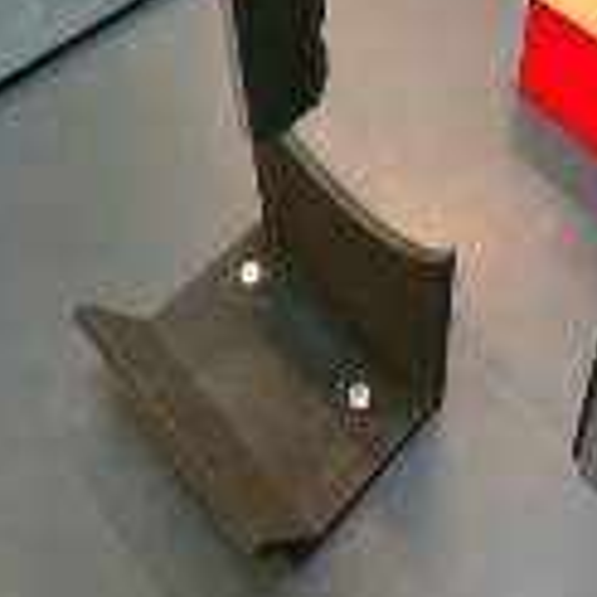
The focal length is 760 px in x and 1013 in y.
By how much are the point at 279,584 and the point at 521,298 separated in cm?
15.7

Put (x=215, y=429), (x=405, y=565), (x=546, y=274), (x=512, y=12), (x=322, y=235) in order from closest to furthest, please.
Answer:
(x=405, y=565) < (x=215, y=429) < (x=322, y=235) < (x=546, y=274) < (x=512, y=12)

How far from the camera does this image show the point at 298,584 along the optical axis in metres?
0.30

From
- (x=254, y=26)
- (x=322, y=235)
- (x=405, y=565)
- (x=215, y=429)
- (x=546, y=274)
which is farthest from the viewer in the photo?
(x=546, y=274)

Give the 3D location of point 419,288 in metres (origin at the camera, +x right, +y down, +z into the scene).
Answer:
(0.048, -0.003, 0.297)

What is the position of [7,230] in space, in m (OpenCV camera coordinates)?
(-0.148, -0.025, 0.412)

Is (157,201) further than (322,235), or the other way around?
(157,201)

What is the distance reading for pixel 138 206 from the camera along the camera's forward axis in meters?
0.41

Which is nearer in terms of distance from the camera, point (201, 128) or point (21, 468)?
point (21, 468)

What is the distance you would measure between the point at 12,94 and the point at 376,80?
0.685 feet

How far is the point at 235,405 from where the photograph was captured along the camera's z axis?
33.7cm

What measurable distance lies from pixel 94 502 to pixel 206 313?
82 millimetres

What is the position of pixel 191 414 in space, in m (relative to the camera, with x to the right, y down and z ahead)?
(-0.043, 0.036, 0.317)

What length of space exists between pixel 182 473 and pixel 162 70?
0.684 feet

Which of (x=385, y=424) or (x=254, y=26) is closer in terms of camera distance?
(x=254, y=26)

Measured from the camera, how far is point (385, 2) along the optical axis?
1.585 ft

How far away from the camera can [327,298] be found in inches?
14.23

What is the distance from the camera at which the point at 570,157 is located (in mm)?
405

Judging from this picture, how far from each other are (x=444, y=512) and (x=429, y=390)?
42 millimetres

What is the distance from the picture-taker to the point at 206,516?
1.046 feet

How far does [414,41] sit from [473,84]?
0.04 metres

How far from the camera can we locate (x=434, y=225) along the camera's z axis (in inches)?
15.29

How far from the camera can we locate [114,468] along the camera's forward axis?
0.34m
